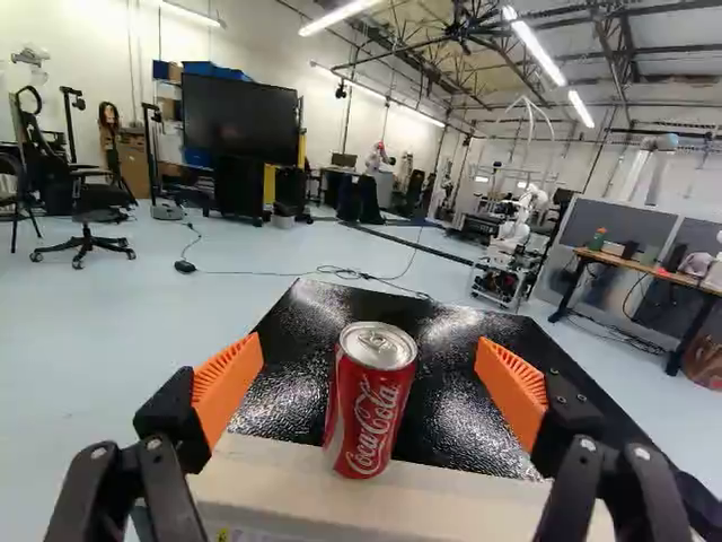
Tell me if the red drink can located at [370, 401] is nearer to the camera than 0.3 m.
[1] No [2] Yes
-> 2
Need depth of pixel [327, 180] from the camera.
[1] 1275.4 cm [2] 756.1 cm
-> 2
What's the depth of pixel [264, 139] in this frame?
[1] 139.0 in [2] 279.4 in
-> 1
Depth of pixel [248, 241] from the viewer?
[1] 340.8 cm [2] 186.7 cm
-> 1
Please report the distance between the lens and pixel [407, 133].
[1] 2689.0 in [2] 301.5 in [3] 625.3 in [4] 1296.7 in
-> 2
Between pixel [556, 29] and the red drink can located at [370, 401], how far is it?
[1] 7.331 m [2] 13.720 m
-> 1
